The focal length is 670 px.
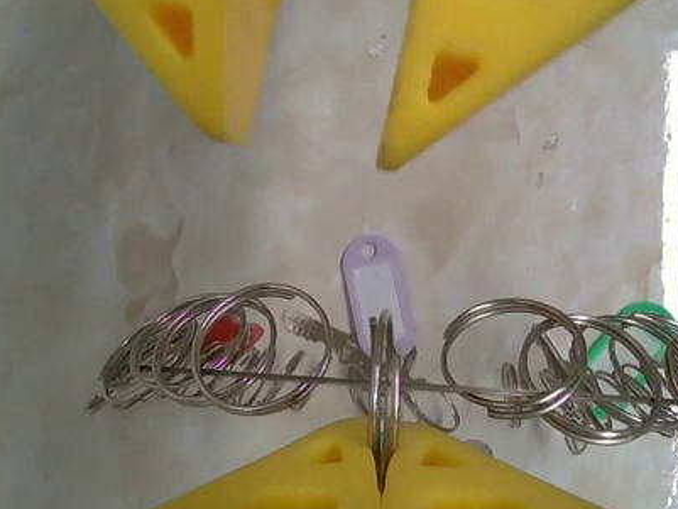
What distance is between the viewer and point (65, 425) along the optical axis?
26.5 centimetres

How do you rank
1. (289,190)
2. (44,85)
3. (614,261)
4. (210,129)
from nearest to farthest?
(210,129) < (614,261) < (289,190) < (44,85)

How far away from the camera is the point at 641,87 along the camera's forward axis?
0.253m

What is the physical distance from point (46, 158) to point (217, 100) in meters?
0.234

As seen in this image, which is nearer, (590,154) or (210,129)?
(210,129)

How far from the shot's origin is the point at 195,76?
75 mm

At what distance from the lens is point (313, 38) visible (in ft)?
0.901

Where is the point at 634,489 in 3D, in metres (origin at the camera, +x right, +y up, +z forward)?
(0.105, -0.083, 0.233)

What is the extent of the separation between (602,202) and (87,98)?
0.216 meters

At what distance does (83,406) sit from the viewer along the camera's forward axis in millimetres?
266

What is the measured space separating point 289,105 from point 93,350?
124mm

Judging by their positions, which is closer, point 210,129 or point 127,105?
point 210,129

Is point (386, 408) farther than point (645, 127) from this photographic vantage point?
No

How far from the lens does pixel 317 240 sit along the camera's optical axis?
0.262m

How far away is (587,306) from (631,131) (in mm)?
71

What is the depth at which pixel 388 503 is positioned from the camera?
7.1cm

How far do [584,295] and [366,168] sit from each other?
97 millimetres

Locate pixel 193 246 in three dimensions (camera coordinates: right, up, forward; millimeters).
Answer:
(-57, 4, 269)

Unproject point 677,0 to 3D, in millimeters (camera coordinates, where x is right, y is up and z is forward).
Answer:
(137, 103, 255)

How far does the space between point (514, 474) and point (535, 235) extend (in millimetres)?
185

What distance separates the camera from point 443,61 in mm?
72

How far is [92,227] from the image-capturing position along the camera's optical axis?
27.6 centimetres

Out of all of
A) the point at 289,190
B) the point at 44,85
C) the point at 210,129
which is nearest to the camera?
the point at 210,129
